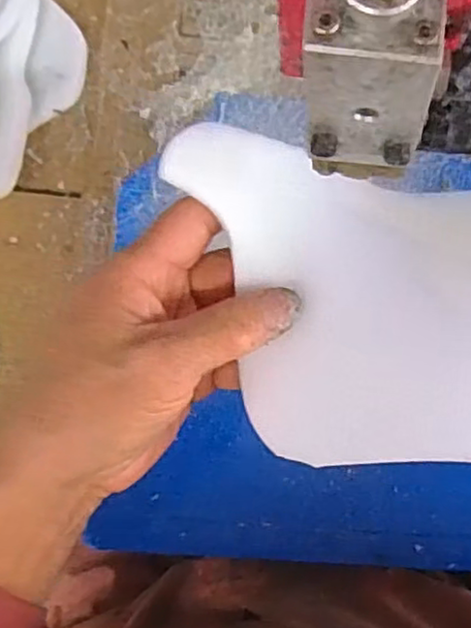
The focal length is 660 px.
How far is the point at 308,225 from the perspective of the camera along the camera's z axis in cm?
28.5

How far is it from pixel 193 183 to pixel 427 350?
4.70 inches

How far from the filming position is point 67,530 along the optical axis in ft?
0.928

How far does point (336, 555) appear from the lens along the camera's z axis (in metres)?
0.437

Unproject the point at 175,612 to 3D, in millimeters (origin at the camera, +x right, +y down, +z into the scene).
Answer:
(-41, 222, 488)

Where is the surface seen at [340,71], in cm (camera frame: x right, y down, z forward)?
(2.9, -6.2, 17.5)

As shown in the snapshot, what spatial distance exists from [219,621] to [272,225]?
1.029ft

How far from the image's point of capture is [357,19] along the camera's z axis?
6.49 inches

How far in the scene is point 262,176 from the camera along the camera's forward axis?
0.933 feet

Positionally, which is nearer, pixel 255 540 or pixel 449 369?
pixel 449 369

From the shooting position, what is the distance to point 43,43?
1.677 ft

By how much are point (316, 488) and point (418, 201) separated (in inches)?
9.48

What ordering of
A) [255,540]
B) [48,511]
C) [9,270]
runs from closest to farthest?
[48,511]
[255,540]
[9,270]

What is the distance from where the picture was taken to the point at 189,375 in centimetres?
26.4

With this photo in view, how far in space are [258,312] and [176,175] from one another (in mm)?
64

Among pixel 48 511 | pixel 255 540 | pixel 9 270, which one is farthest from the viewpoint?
pixel 9 270

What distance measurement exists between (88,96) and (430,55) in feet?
1.285

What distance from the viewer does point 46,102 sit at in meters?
0.509

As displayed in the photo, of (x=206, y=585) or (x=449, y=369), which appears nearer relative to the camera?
(x=449, y=369)

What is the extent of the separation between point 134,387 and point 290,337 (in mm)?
69

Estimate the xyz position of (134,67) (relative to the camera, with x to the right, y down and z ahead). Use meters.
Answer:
(-0.066, -0.175, 0.517)

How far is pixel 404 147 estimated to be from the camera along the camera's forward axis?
204 mm

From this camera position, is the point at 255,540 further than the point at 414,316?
Yes
